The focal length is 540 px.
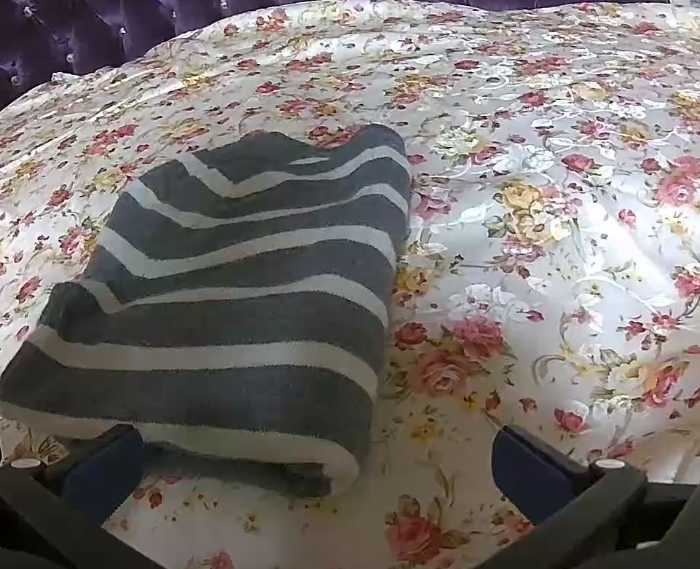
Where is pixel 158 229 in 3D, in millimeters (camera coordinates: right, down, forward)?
(-110, -33, 300)

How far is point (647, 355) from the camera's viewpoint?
24.7 centimetres

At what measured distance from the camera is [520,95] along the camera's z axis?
1.408 ft

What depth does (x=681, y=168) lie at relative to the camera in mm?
321

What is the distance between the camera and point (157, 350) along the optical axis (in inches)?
8.50

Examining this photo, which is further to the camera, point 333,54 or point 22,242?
point 333,54

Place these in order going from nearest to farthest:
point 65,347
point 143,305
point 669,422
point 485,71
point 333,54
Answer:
point 669,422
point 65,347
point 143,305
point 485,71
point 333,54

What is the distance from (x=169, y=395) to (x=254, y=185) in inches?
6.48

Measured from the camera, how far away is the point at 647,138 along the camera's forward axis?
1.152 feet

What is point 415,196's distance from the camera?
1.118 feet

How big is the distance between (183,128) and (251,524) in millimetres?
376

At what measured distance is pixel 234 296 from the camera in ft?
0.774

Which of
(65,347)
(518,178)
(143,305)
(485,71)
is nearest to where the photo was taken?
(65,347)

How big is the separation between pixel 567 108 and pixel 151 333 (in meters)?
0.356

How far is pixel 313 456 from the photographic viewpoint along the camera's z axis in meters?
0.186

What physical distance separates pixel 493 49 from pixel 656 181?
0.273 metres

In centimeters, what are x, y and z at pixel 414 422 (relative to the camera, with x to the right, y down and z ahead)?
(2.8, 5.8, 22.5)

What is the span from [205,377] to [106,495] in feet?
0.322

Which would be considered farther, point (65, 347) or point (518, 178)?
point (518, 178)

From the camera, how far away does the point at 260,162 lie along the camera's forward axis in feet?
1.135

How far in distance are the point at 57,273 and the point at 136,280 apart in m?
0.148

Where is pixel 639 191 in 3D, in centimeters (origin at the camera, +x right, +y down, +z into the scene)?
(19.0, -6.2, 31.8)

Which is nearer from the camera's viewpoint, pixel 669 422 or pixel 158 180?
pixel 669 422
